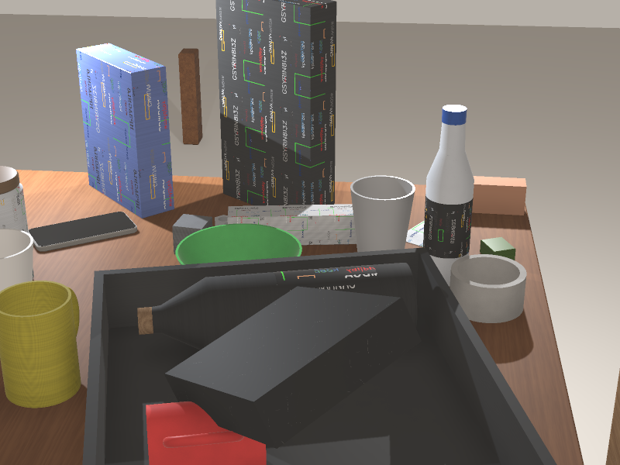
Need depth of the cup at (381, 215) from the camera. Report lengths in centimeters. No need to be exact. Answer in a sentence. Seen from the camera, the cup at (381, 215) lies at a depth of 134 centimeters.
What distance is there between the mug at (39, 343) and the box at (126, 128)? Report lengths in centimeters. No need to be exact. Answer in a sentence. The mug at (39, 343) and the box at (126, 128) are 51 centimeters apart.
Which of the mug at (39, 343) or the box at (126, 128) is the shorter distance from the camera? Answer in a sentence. Between the mug at (39, 343) and the box at (126, 128), the lens is nearest to the mug.
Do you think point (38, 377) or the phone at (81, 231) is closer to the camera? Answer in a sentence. Measured from the camera, the closer of point (38, 377) and the phone at (81, 231) is point (38, 377).
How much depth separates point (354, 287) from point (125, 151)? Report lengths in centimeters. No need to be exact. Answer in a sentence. Measured from the camera, point (125, 151) sits behind point (354, 287) by 36 centimeters.
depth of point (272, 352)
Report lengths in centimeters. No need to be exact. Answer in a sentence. The camera sees point (272, 352) at a depth of 93 centimeters.
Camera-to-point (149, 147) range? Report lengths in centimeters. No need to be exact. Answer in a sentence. The scene depth at point (149, 147) is 150 centimeters.
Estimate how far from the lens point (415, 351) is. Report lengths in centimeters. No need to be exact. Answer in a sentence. Seen from the camera, point (415, 351) lies at a depth of 119 centimeters.
